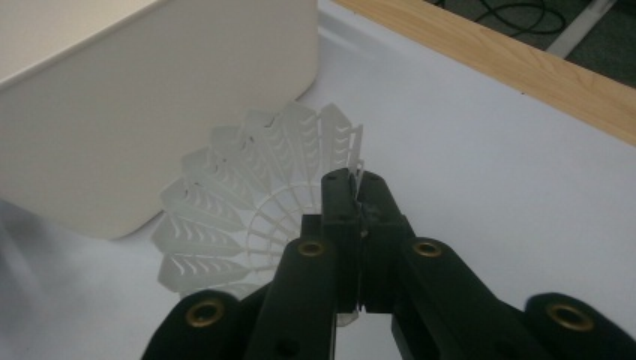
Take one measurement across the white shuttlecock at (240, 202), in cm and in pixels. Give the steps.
Actual size ≈ 10.8 cm
Edge pixels: (170, 288), (314, 112)
Size in the image = √((314 - 170)² + (288 - 112)²) = 227 px
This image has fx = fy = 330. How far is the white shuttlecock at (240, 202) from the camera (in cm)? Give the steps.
Depth = focal length × actual size / size in the image = 330 × 10.8 / 227 = 15.7 cm
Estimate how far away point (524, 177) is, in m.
0.26
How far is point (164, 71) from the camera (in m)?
0.17
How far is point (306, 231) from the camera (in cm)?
9.0
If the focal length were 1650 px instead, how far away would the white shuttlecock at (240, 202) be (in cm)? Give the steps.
Depth = focal length × actual size / size in the image = 1650 × 10.8 / 227 = 78.5 cm
